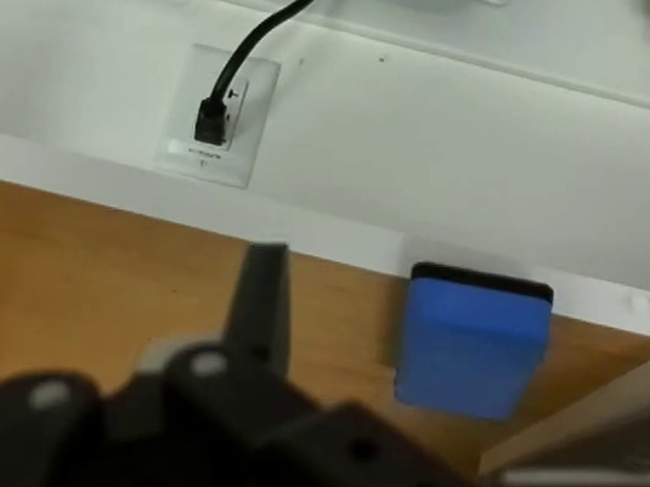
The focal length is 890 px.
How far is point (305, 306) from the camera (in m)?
0.384
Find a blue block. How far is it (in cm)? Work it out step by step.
Pixel: (479, 315)
Edge pixels: (402, 330), (542, 356)
Span in the image = √((542 - 402)² + (356 - 330)²) = 142 px
True span ≈ 5.1 cm
Depth = focal length · true span / span in the image = 890 · 5.1 / 142 = 32.0 cm
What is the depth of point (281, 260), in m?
0.146
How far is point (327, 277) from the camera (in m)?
0.353
